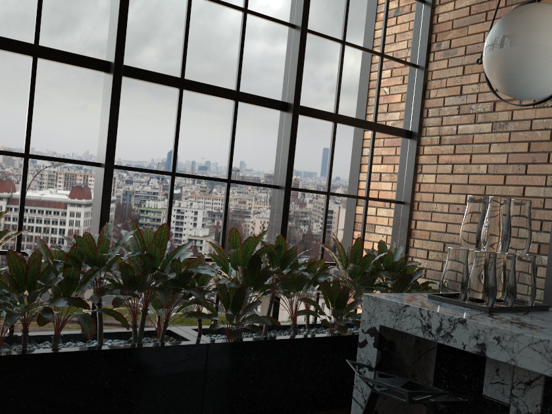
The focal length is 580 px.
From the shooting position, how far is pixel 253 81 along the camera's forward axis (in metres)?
3.76

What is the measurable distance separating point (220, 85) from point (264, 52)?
408mm

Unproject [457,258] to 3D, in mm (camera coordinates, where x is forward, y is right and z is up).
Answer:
(2242, 691, -197)

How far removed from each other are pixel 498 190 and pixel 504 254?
6.32ft

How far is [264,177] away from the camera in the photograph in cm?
385

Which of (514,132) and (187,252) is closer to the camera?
(187,252)

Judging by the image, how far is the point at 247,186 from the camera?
3.78m

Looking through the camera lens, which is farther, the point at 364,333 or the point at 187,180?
the point at 187,180

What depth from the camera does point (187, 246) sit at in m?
3.00

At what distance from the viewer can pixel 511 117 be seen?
399 centimetres

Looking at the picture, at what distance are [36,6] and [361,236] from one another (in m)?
2.67

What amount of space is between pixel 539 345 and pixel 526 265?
663 millimetres

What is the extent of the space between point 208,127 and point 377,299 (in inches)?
71.4

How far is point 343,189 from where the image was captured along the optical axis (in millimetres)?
4275

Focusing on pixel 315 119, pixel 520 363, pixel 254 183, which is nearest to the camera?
pixel 520 363

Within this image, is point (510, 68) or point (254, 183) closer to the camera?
point (510, 68)

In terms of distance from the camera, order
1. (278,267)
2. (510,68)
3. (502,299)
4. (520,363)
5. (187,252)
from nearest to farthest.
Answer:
(520,363)
(510,68)
(502,299)
(187,252)
(278,267)

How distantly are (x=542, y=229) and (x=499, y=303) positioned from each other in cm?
177

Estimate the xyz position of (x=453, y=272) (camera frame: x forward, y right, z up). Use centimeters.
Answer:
(224, 68, -25)

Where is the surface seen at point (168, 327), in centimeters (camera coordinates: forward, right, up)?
(327, -61, -68)

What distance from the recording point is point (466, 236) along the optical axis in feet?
7.43

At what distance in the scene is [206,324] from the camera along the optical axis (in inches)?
144

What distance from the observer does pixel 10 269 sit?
8.15 feet
